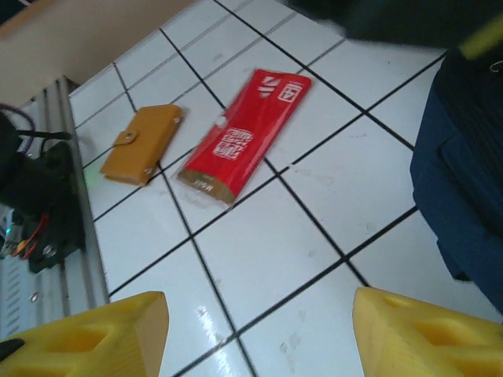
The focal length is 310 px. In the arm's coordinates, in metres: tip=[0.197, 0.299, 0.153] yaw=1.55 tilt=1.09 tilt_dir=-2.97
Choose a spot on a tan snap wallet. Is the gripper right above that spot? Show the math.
Tan snap wallet: at (145, 144)
Where the gripper would land: (331, 357)
Gap right in the image ≈ -0.177 m
Gap up in the image ≈ 0.226 m
Image right, in the arm's axes = (cos(yaw), sin(yaw)) = (cos(1.55), sin(1.55)) = (0.021, 1.000)
Image up, in the arm's axes = (-sin(yaw), cos(yaw)) = (-1.000, 0.021)
Move = gap right * image right + gap up * image up = -0.177 * (0.021, 1.000) + 0.226 * (-1.000, 0.021) = (-0.230, -0.172) m
Goal = tip + move = (0.197, 0.299) + (-0.230, -0.172) = (-0.033, 0.127) m
Length of the move = sqrt((-0.230)^2 + (-0.172)^2) = 0.287 m
Lined up (within 0.02 m)? 0.287 >= 0.02, so no
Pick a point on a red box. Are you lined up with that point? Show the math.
Red box: at (244, 138)
Where the gripper would land: (331, 357)
Gap right in the image ≈ -0.056 m
Gap up in the image ≈ 0.201 m
Image right, in the arm's axes = (cos(yaw), sin(yaw)) = (cos(1.55), sin(1.55)) = (0.021, 1.000)
Image up, in the arm's axes = (-sin(yaw), cos(yaw)) = (-1.000, 0.021)
Move = gap right * image right + gap up * image up = -0.056 * (0.021, 1.000) + 0.201 * (-1.000, 0.021) = (-0.202, -0.052) m
Goal = tip + move = (0.197, 0.299) + (-0.202, -0.052) = (-0.005, 0.247) m
Length of the move = sqrt((-0.202)^2 + (-0.052)^2) = 0.209 m
Lined up (within 0.02 m)? 0.209 >= 0.02, so no
